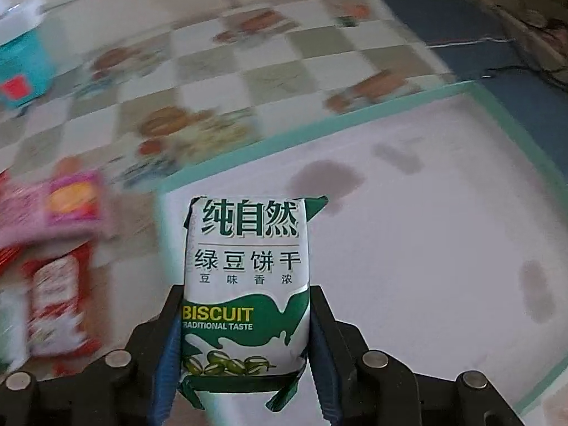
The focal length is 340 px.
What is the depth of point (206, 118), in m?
0.299
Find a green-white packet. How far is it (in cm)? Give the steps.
Pixel: (246, 272)
Opposite edges: (183, 300), (308, 304)
Apparent size = √((308 − 183)² + (304 − 300)²) = 125 px
Actual size ≈ 3.8 cm
Distance = focal length × actual size / apparent size = 340 × 3.8 / 125 = 10.3 cm
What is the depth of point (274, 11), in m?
0.387
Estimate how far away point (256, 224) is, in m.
0.112
